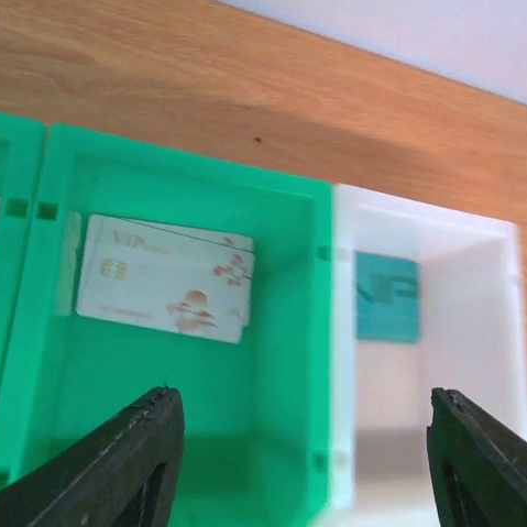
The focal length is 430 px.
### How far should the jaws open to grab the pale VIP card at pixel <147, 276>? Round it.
Approximately 5 centimeters.

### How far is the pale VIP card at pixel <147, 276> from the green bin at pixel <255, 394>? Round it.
Approximately 9 centimeters.

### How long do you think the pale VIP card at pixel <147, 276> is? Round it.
Approximately 9 centimeters.

